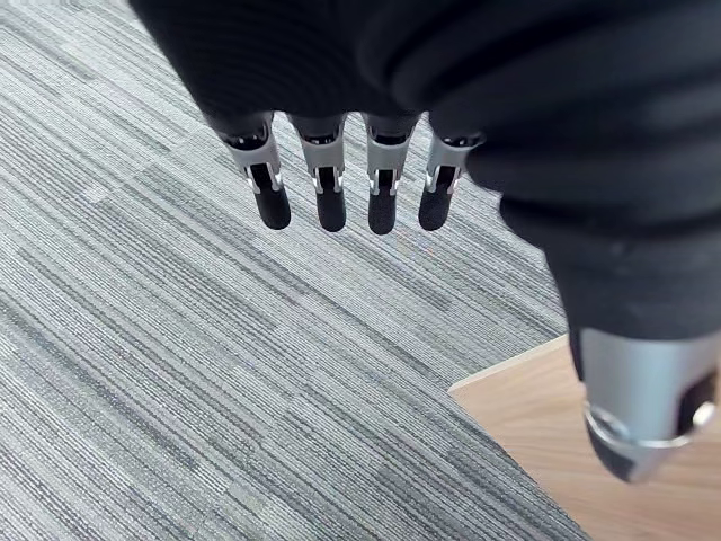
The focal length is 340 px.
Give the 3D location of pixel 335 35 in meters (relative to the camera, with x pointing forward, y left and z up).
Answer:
(0.053, 0.005, 0.038)

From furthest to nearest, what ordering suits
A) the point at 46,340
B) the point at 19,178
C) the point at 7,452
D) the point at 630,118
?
1. the point at 19,178
2. the point at 46,340
3. the point at 7,452
4. the point at 630,118

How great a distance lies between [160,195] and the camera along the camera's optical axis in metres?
0.595

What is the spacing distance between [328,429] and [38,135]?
2.361 feet

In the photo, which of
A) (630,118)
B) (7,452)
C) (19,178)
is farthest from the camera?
(19,178)

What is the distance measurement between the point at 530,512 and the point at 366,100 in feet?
1.932

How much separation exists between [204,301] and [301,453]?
0.875 feet

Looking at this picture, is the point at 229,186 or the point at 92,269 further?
the point at 229,186

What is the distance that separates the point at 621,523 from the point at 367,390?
0.323 meters

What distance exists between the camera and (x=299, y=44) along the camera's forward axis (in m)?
0.055

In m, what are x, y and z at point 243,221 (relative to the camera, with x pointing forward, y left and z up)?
(0.602, 0.223, 0.105)

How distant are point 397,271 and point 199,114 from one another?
1.681 feet

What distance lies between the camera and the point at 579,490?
1.235ft

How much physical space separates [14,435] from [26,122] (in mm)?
552

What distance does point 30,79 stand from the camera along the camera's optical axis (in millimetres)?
658

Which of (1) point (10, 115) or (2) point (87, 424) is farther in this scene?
(1) point (10, 115)

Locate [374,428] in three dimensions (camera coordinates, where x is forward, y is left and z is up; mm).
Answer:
(491, -6, -212)

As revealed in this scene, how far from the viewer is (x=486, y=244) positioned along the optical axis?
676mm

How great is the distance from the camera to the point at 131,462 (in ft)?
1.389

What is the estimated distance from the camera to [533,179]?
0.050 m

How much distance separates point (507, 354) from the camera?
0.580 meters

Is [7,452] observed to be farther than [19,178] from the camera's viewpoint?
No

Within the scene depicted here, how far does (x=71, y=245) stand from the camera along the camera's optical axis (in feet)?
1.724
